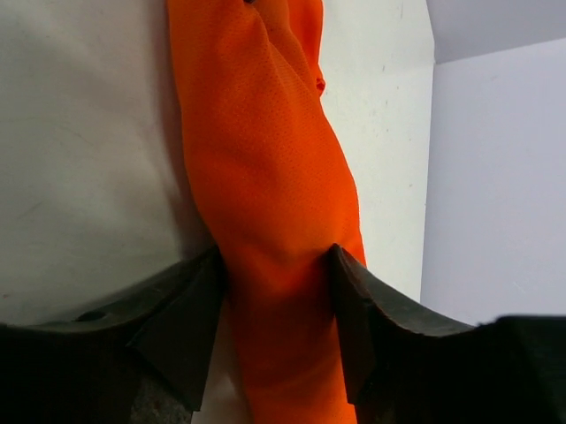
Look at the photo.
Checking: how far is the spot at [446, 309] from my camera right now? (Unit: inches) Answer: Roughly 23 in.
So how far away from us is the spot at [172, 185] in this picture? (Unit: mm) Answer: Roughly 127 mm.
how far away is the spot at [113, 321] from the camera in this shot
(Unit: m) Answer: Roughly 0.07 m.
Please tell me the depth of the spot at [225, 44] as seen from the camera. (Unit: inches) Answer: Roughly 4 in.
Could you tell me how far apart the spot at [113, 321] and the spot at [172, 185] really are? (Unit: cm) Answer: Roughly 7 cm.
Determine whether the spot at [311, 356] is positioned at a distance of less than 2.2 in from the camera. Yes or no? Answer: No.
